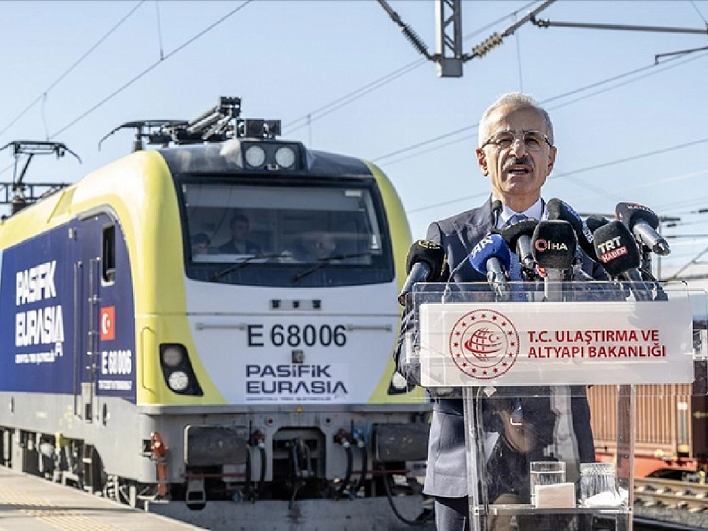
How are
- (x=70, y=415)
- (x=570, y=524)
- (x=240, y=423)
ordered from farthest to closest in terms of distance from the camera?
(x=70, y=415)
(x=240, y=423)
(x=570, y=524)

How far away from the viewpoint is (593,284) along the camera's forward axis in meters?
2.91

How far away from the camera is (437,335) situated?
2850 millimetres

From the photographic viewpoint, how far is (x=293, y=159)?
36.3ft

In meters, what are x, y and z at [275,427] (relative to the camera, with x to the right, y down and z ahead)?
(-0.59, 1.21, 10.56)

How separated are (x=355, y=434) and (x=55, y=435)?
395 centimetres

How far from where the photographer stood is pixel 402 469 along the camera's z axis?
10887mm

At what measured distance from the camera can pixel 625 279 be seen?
292 centimetres

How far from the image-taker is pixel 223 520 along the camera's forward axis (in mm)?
10405

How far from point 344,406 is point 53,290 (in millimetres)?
3939

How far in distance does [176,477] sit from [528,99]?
7622 mm

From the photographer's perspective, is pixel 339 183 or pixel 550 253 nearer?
pixel 550 253

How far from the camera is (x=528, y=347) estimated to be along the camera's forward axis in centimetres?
287

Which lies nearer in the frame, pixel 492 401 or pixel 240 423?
pixel 492 401

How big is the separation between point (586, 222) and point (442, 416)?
534 millimetres

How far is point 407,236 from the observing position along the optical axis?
11.1 metres

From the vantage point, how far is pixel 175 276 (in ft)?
34.3

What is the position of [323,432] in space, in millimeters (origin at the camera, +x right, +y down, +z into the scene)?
(-233, 1264, 10662)

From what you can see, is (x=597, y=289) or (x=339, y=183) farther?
(x=339, y=183)

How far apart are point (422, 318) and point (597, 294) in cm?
37

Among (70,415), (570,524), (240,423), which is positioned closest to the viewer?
(570,524)

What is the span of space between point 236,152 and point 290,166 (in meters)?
0.44

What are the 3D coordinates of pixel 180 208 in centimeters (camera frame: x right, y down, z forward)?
(-132, -43, 1065)
